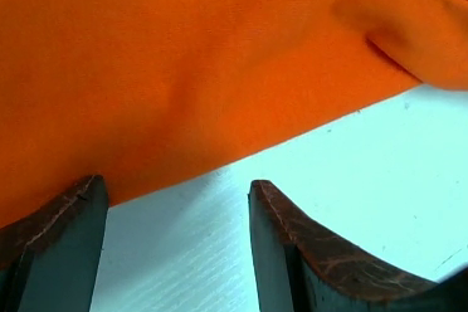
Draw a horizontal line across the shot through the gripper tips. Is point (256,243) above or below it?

below

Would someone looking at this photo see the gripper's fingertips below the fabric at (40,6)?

yes

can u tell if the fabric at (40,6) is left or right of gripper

left

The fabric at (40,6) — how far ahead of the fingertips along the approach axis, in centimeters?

2.9

